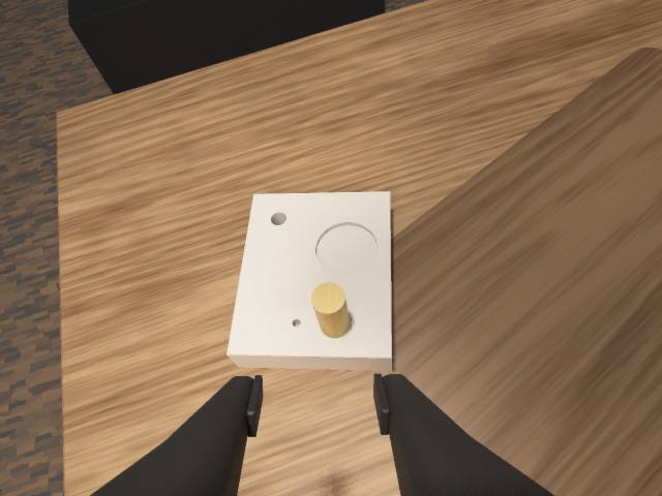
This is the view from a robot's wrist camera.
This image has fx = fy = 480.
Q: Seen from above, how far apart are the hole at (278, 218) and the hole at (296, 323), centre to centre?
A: 6.8 centimeters
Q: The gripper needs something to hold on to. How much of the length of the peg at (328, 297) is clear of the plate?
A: 3.3 centimeters
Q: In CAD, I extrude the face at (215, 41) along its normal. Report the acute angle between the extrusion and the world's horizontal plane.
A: 0°
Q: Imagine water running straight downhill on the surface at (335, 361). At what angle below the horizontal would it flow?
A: 89°
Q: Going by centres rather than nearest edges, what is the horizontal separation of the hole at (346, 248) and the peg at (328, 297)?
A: 4.6 centimeters
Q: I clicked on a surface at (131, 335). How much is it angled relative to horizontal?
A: 0°
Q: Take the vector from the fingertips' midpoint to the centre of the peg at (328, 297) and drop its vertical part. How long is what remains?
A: 6.3 centimeters
